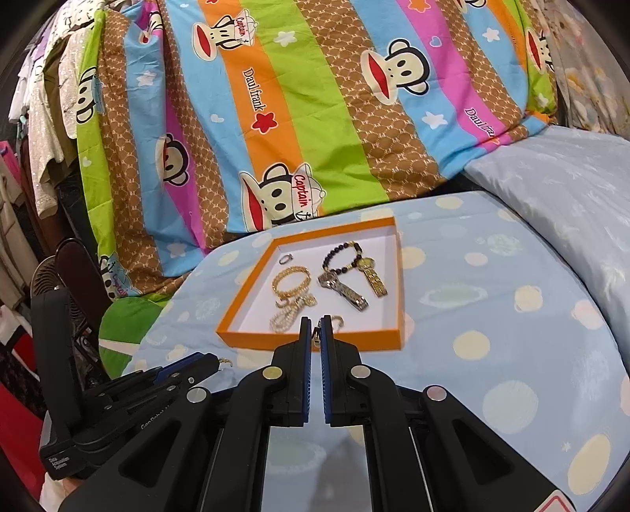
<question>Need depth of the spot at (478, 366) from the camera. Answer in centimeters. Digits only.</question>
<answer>15.7</answer>
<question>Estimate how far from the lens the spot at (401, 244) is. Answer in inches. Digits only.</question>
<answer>13.1</answer>
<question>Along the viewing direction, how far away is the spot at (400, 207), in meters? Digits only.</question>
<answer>0.425</answer>
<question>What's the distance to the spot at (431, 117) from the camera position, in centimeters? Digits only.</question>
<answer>47.7</answer>
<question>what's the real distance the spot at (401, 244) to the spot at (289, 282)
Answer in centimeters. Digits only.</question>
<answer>16.9</answer>
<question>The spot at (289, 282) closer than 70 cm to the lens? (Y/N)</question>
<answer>Y.</answer>
